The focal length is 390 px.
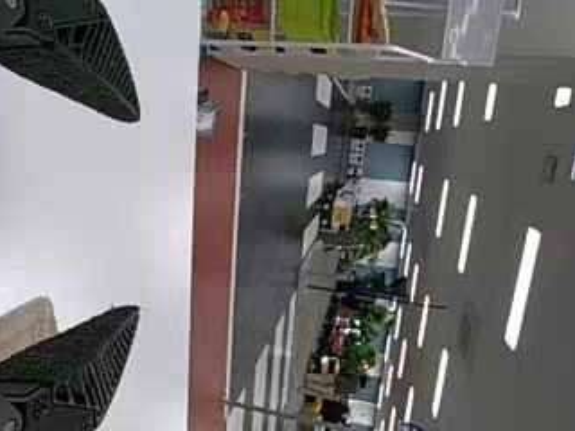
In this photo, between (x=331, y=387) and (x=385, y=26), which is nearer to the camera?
(x=385, y=26)

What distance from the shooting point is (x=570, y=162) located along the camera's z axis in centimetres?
328.5

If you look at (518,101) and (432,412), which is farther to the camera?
(432,412)

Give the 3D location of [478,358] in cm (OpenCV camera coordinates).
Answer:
(254.2, 189.9, 511.8)

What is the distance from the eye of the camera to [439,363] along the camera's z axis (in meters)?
7.188

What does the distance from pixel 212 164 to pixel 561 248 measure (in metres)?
2.978

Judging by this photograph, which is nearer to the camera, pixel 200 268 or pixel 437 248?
pixel 200 268

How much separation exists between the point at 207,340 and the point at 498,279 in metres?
3.615

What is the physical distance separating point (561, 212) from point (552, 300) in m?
0.770

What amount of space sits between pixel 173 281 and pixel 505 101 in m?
5.842

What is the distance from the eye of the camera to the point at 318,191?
828.5cm

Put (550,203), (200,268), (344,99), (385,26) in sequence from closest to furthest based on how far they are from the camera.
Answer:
(385,26) < (200,268) < (550,203) < (344,99)

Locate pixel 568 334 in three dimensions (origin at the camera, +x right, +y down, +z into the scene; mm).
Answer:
(2220, 944, 3023)

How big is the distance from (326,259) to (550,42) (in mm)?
8011

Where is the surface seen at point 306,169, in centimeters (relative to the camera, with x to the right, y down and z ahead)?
(31.0, -75.4, 639.6)

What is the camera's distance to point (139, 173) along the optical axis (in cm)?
43.0

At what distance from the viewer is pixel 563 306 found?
314.5cm

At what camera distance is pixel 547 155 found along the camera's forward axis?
3.734 metres

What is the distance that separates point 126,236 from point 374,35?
47.99 inches

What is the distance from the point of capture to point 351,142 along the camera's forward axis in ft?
41.462

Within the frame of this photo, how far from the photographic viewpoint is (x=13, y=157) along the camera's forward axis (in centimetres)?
28.3

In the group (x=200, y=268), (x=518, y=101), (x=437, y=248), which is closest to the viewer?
(x=200, y=268)

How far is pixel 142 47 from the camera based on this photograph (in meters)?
0.409
